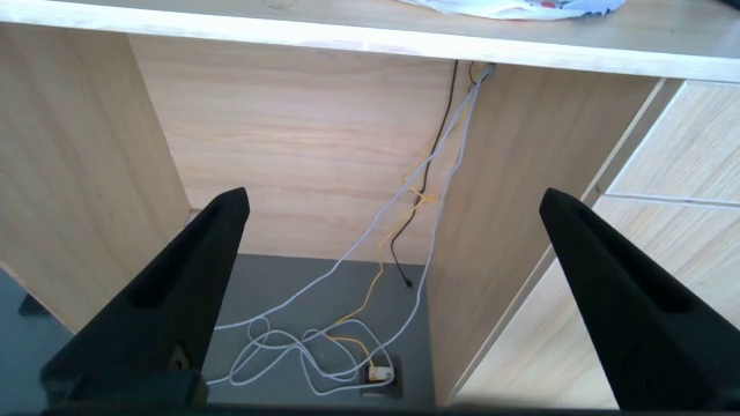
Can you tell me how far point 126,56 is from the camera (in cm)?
79.9

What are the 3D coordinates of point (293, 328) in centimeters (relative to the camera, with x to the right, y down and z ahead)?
(-22.6, 31.8, 114.0)

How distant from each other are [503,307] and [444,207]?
463 mm

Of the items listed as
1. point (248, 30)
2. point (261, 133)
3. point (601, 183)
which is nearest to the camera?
point (248, 30)

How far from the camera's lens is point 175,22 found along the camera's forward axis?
28.1 cm

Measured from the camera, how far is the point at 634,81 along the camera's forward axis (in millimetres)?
370

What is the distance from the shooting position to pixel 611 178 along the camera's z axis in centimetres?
39.4

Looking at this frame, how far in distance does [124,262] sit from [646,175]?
92.7 cm

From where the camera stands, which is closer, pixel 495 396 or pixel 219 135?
pixel 495 396

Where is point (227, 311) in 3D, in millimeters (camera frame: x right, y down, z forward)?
(-429, 275, 1171)

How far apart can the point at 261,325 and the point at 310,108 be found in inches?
25.11

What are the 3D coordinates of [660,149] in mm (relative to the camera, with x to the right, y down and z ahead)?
(261, -63, 357)

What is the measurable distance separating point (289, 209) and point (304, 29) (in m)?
0.89

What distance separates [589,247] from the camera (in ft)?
0.35

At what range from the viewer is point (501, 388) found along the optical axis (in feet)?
2.70

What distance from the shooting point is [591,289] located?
10.5 cm

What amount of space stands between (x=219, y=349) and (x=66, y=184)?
2.015 feet

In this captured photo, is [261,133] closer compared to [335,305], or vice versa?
[261,133]

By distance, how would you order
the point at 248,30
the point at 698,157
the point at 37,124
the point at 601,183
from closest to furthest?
the point at 248,30, the point at 698,157, the point at 601,183, the point at 37,124

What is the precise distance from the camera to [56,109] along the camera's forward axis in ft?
2.08

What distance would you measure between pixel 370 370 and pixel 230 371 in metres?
0.38

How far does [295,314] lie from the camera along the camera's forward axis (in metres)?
1.17

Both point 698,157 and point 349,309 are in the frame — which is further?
point 349,309
